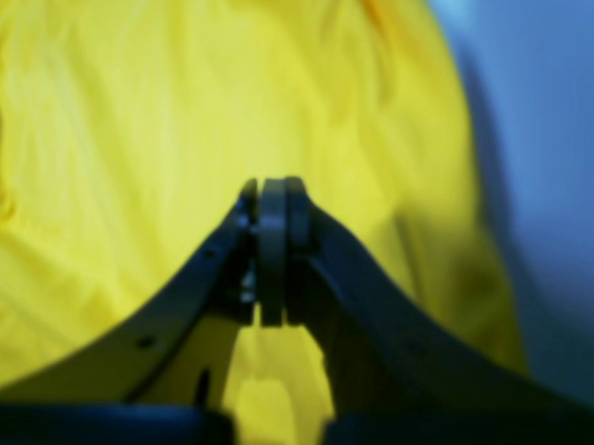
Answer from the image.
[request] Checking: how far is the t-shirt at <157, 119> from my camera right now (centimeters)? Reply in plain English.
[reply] Looking through the camera, the t-shirt at <157, 119> is about 21.6 cm away.
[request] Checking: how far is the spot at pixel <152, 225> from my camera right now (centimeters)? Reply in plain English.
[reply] Looking through the camera, the spot at pixel <152, 225> is about 20.1 cm away.
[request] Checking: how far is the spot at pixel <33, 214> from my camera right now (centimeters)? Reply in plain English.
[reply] Looking through the camera, the spot at pixel <33, 214> is about 23.6 cm away.
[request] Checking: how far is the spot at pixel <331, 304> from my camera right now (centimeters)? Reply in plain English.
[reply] Looking through the camera, the spot at pixel <331, 304> is about 7.6 cm away.
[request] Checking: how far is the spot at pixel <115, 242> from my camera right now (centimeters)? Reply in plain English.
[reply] Looking through the camera, the spot at pixel <115, 242> is about 20.6 cm away.
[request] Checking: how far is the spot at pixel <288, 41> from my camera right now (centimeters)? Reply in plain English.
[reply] Looking through the camera, the spot at pixel <288, 41> is about 19.0 cm away.
